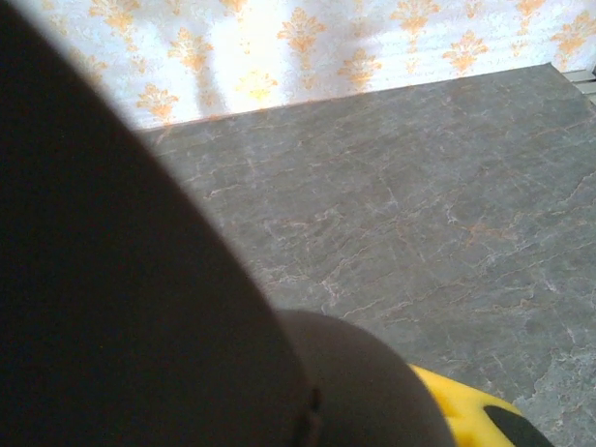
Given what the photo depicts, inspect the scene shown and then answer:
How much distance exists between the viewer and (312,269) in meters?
0.360

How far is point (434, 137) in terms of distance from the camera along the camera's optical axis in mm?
454

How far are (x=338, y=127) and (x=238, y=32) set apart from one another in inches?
6.72

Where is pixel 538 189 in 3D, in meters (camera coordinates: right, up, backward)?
(0.246, 0.035, -0.382)

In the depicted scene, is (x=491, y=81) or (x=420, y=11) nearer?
(x=420, y=11)

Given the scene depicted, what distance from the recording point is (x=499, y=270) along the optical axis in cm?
33.1

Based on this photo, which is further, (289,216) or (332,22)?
(332,22)

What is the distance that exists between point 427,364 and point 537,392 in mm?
76

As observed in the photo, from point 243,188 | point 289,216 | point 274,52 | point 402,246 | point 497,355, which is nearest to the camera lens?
point 497,355

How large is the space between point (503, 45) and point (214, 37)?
38.0 centimetres

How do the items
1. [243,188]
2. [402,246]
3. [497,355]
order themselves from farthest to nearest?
1. [243,188]
2. [402,246]
3. [497,355]

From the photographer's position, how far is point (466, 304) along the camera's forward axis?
0.316 m

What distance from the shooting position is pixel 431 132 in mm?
461

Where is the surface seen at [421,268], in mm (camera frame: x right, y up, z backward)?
(113, -41, -344)

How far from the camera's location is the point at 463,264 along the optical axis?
340 millimetres

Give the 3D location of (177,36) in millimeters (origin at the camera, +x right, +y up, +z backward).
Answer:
(-149, 232, -465)

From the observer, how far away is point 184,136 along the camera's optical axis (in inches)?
20.79

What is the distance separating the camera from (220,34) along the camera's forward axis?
46.6cm

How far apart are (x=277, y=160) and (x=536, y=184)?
11.30 inches

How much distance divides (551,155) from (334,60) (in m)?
0.286

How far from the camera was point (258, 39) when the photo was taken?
18.62 inches

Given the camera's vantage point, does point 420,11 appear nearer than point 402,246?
No

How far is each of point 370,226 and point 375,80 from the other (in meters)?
0.250
